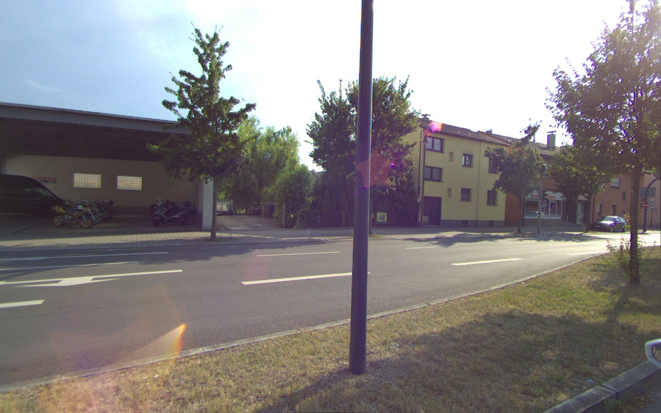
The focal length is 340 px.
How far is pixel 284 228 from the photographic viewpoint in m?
19.1

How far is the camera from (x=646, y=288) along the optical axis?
19.8ft

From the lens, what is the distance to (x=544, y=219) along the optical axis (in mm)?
34822

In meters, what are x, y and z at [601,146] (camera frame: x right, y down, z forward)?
(4.99, -1.11, 6.29)

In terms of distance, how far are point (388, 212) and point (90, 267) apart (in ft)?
63.4

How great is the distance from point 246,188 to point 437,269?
23.4 m

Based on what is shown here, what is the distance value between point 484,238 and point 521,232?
7.23 metres

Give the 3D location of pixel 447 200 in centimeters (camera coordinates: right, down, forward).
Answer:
(918, -69, 2715)

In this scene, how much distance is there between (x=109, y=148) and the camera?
25201 millimetres

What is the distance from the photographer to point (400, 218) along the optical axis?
25.2 metres

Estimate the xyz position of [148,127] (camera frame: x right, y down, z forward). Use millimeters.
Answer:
(-8723, -3673, 15990)

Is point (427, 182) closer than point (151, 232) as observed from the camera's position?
No

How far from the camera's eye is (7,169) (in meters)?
28.4

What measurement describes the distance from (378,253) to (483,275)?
383cm

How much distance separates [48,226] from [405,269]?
55.3ft

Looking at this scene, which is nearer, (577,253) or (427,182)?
(577,253)

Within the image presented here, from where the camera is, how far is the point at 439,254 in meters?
10.8

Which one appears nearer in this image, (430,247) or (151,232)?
(430,247)

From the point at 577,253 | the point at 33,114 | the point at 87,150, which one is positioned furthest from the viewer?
the point at 87,150

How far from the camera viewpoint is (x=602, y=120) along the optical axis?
21.3 feet

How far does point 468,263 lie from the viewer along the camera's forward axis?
9249 millimetres

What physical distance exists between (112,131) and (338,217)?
45.7 ft

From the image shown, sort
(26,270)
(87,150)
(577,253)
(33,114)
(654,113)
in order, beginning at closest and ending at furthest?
1. (654,113)
2. (26,270)
3. (577,253)
4. (33,114)
5. (87,150)
